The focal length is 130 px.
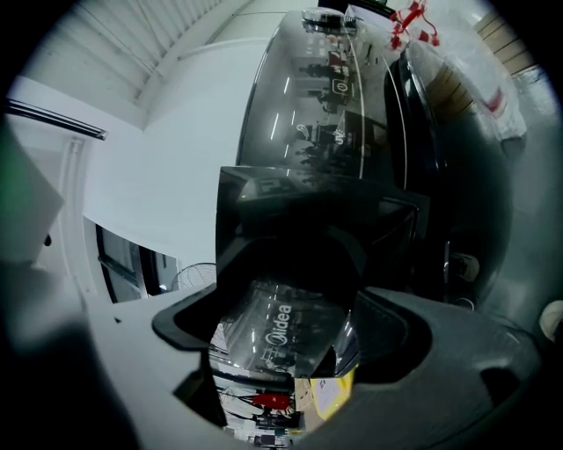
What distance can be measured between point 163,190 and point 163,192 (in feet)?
0.048

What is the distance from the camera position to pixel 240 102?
819 mm

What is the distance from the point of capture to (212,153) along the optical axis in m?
0.838

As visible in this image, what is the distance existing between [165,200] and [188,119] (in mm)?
720

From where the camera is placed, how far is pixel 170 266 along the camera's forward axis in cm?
91.5

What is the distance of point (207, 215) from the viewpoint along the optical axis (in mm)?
865

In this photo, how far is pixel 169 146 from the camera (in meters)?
0.826

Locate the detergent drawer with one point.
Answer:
(280, 328)

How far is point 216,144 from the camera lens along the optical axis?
83.4 centimetres

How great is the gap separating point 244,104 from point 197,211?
35.83 inches

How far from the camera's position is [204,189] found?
2.808 feet

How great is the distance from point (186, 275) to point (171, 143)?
3.522ft

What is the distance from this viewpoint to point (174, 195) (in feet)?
2.798

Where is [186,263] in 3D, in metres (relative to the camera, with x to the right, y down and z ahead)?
(-0.769, 0.331, 0.896)

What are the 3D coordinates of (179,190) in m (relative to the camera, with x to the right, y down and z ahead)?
(-0.783, -0.240, 0.851)
